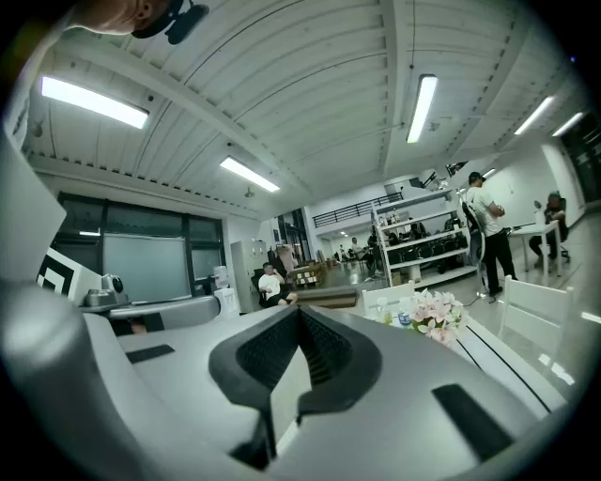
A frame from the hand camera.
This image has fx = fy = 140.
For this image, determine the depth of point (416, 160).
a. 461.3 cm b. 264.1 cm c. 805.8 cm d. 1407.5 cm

b

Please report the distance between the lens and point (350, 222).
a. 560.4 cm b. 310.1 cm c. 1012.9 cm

a

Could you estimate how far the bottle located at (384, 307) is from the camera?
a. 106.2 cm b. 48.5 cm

b

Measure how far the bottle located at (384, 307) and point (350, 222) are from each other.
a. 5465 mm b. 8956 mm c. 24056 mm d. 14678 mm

a

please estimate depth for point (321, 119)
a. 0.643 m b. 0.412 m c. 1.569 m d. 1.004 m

c

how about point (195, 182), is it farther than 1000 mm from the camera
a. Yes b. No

a

